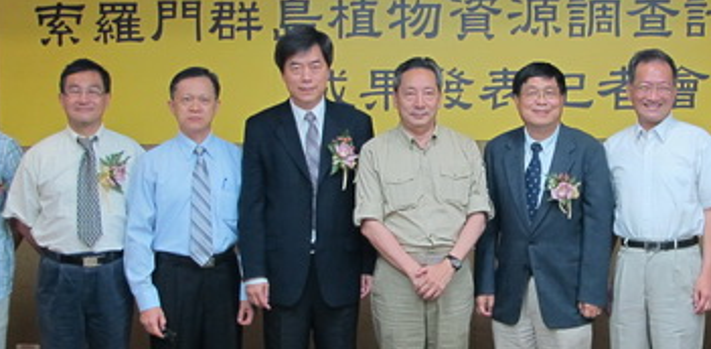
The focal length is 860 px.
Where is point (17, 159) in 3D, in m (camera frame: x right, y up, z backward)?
(-1.34, 0.06, -3.44)

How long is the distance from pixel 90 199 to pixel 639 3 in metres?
2.57

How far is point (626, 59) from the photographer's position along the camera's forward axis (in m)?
3.98

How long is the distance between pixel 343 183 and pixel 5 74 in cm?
197

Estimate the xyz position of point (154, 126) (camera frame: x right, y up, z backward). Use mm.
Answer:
(-945, 227, -4064)

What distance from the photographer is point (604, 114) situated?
3991 millimetres

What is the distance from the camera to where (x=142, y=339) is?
13.7ft

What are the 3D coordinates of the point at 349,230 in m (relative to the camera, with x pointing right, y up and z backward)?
(-0.02, -0.20, -3.07)

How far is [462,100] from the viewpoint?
13.2 feet

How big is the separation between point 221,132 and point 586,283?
187 centimetres

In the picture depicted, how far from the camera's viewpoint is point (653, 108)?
303 cm

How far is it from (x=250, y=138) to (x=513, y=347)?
121cm

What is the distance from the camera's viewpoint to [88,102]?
10.6 feet

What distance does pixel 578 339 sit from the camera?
3.03m

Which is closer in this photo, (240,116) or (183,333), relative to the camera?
(183,333)

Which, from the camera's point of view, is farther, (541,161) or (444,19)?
(444,19)

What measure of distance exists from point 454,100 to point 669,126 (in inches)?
47.0

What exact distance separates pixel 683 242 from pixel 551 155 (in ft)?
1.83

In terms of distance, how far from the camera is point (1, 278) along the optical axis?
3333 millimetres

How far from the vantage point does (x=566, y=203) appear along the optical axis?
2.99 metres

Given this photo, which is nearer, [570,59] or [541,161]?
[541,161]
